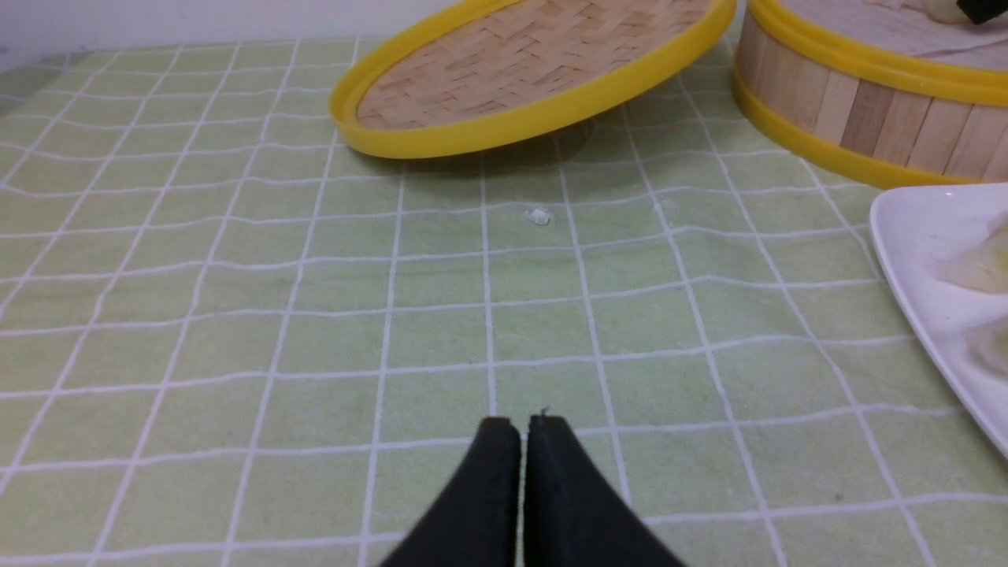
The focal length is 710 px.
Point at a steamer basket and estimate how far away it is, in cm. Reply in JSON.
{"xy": [894, 116], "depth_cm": 37.8}
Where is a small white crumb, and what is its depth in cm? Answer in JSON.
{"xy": [537, 215], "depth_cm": 39.6}
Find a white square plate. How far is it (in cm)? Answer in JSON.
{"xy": [929, 219], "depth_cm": 35.5}
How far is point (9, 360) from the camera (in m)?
0.33
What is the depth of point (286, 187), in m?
0.43
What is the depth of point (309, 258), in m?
0.37
